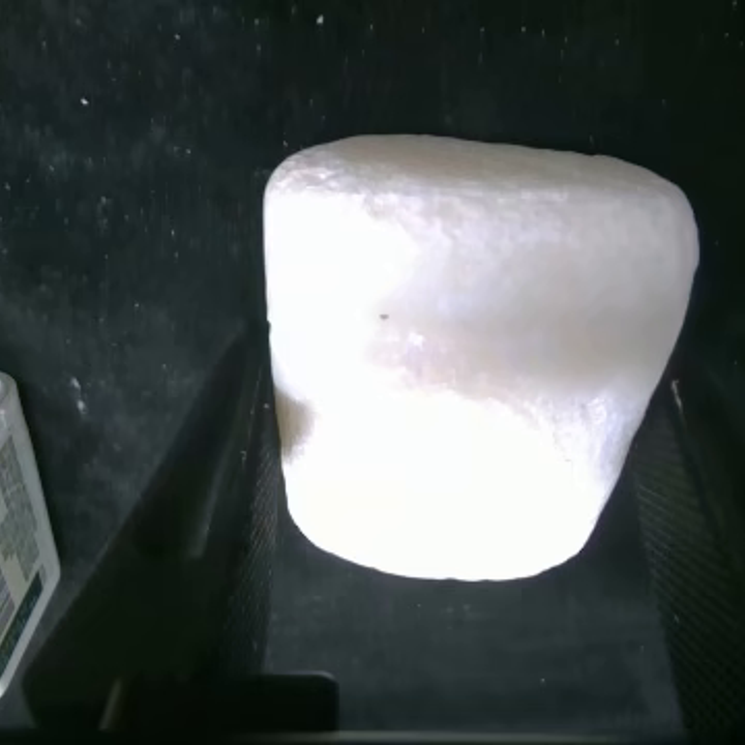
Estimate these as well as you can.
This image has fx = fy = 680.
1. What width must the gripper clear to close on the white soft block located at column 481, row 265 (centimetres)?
6.3 cm
